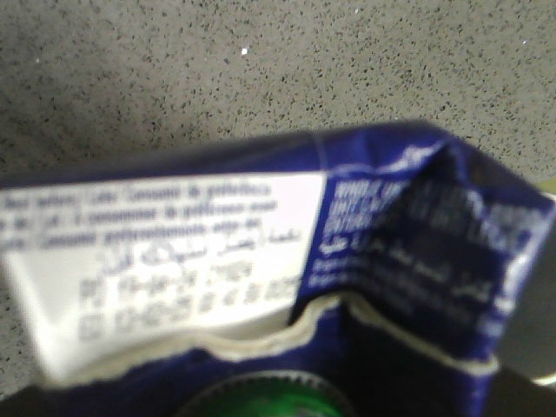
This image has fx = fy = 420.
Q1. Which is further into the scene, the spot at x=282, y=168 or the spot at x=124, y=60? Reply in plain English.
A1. As for the spot at x=282, y=168 and the spot at x=124, y=60, the farther away is the spot at x=124, y=60.

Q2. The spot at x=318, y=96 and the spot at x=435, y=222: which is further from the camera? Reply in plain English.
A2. Looking at the spot at x=318, y=96 and the spot at x=435, y=222, the one further back is the spot at x=318, y=96.

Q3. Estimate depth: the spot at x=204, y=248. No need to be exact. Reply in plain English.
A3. The spot at x=204, y=248 sits 6 cm from the camera.

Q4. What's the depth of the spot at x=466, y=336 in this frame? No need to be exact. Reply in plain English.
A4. The camera is separated from the spot at x=466, y=336 by 6 cm.

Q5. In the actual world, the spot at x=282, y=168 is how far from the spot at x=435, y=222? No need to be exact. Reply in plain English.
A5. Taking depth into account, the spot at x=282, y=168 and the spot at x=435, y=222 are 3 cm apart.

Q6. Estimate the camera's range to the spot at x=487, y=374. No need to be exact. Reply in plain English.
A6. By my estimate, the spot at x=487, y=374 is 6 cm from the camera.

